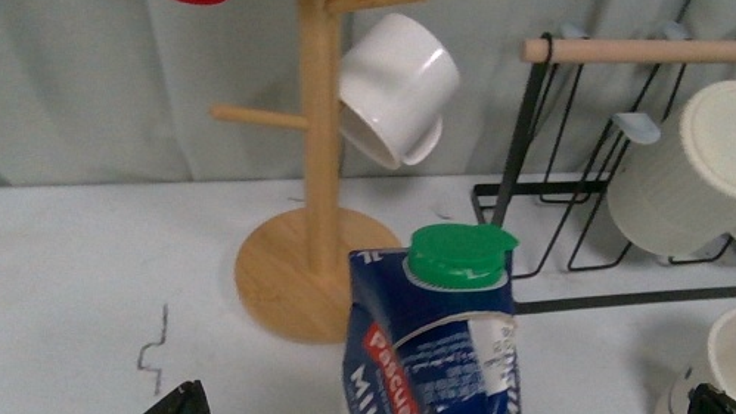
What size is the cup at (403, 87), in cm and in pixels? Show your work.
Real size ≈ 8.2 cm
Opposite edges: (350, 141), (443, 48)
Size in pixels = sqrt((443 - 350)^2 + (141 - 48)^2) = 132 px
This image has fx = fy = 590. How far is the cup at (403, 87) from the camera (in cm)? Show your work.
Depth = focal length * real size / size in pixels = 590 * 8.2 / 132 = 36.7 cm
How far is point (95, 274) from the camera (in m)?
0.422
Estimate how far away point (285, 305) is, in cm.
39.9
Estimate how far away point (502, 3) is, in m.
0.377
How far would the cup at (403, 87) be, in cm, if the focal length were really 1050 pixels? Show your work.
Depth = focal length * real size / size in pixels = 1050 * 8.2 / 132 = 65.2 cm
